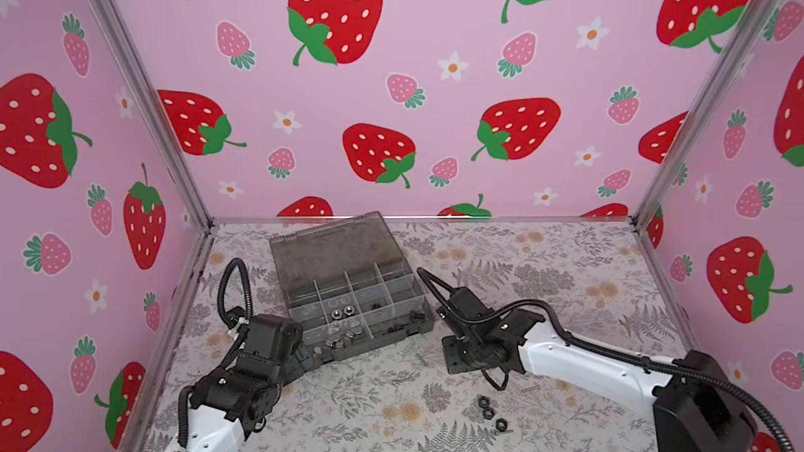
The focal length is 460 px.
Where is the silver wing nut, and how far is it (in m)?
(335, 344), 0.982 m
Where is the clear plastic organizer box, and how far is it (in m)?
(352, 288), 1.022 m
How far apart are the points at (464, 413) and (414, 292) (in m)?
0.296
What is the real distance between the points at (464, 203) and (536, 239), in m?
0.212
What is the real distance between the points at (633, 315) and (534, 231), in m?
0.318
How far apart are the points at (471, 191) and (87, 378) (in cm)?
91.9
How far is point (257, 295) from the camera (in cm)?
108.4
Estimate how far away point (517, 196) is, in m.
1.217
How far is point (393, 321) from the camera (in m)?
1.034
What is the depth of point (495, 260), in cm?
115.4
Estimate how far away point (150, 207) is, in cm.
102.9
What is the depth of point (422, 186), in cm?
119.3
